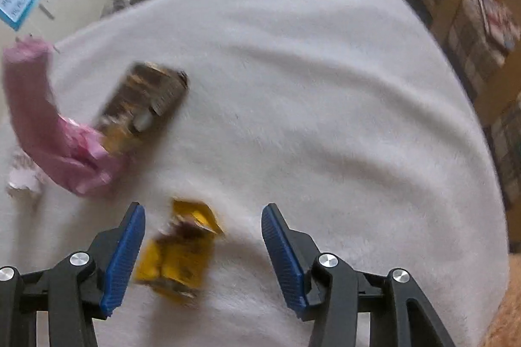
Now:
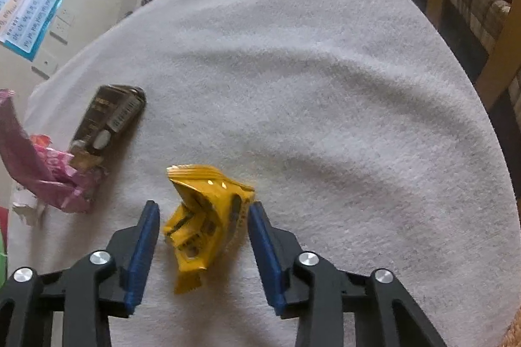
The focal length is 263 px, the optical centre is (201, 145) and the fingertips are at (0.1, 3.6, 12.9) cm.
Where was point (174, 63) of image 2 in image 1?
[222, 54]
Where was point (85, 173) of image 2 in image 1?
[114, 154]
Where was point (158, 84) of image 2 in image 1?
[204, 72]
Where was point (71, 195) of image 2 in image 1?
[94, 177]
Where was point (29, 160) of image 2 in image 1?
[47, 130]
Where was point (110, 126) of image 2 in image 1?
[153, 108]
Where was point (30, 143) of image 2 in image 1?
[55, 110]
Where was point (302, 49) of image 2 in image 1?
[352, 65]
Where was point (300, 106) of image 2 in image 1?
[351, 115]
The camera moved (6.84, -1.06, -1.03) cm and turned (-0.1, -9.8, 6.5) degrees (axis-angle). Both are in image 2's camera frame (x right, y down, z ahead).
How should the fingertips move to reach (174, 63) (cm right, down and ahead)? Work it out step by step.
In image 1: (222, 54)
Lens distortion: small
Corrected for the turn = (222, 54) rotated by (0.1, 9.8, -6.5) degrees = (257, 47)
Shift in x = 257 - 174 = 83 px
Pixels from centre = 257 - 201 = 56 px
Depth = (focal length * move right - pixels from centre * move ahead) / shift = (263 * 6.84 - 56 * (-1.03)) / 83 = (1798.92 - (-57.68)) / 83 = 1856.6 / 83 = 22.4 cm
Right of the camera ~ -2.4 cm
Down from the camera ~ -7.3 cm
Offset = (right, down, depth) - fingertips = (-2.4, -7.3, 22.4) - (0.1, 3.6, 12.9) = (-2.5, -10.9, 9.5) cm
Is that point where the fingertips would close? no
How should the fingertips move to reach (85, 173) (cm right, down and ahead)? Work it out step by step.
In image 1: (114, 154)
Lens distortion: too large to triangulate
Depth by eye ~ 20.0 cm
Right of the camera ~ -9.6 cm
Down from the camera ~ 2.3 cm
Offset = (right, down, depth) - fingertips = (-9.6, 2.3, 20.0) - (0.1, 3.6, 12.9) = (-9.7, -1.3, 7.1) cm
Is that point where the fingertips would close? no
